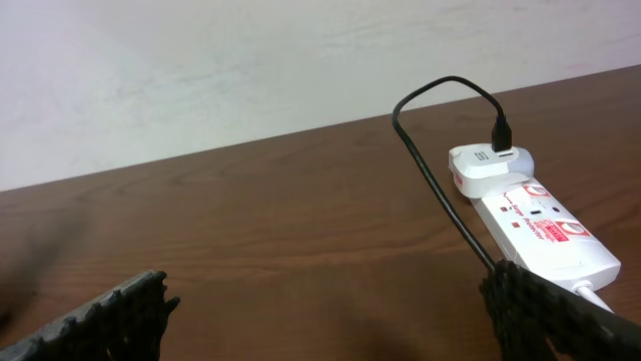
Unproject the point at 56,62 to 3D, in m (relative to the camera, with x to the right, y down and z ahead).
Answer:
(-0.460, -0.205, 0.567)

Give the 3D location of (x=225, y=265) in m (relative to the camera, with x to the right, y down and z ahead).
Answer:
(-0.102, 0.096, 0.361)

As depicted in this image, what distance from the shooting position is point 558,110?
47.2 cm

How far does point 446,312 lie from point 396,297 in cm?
4.1

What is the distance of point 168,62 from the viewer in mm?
560

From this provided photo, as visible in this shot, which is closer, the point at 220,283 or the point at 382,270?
the point at 382,270

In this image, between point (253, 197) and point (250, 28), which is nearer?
point (253, 197)

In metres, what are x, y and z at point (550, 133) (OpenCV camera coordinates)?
(0.310, -0.060, 0.428)

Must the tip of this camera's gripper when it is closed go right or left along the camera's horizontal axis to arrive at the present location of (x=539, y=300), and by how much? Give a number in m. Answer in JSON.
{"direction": "right", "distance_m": 0.050}

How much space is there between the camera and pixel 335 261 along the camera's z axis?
0.329 m

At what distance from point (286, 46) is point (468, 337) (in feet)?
1.590

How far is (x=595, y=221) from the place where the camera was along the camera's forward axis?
297 millimetres

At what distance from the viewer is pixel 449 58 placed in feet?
1.818

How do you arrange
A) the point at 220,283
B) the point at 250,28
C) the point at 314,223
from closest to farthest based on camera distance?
the point at 220,283 → the point at 314,223 → the point at 250,28

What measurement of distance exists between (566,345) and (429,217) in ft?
0.968

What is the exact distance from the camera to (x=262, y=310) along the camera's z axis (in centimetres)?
29.9

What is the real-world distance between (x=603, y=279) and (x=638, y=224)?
3.71 inches

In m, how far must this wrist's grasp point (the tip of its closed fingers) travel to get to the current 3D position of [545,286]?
0.057

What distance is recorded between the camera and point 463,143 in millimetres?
457

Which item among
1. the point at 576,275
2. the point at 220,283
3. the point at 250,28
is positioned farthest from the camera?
the point at 250,28

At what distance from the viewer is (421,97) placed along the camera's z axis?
59.1 cm

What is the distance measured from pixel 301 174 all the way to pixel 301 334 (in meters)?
0.259

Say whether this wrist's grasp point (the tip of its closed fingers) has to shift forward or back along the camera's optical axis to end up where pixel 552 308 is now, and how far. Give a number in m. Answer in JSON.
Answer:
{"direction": "back", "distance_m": 0.027}

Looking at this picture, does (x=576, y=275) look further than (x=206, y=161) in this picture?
No

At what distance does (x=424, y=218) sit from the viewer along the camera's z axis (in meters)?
0.351

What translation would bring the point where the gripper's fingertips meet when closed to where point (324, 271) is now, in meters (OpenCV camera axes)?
(0.007, 0.056, 0.226)

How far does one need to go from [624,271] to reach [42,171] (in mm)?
946
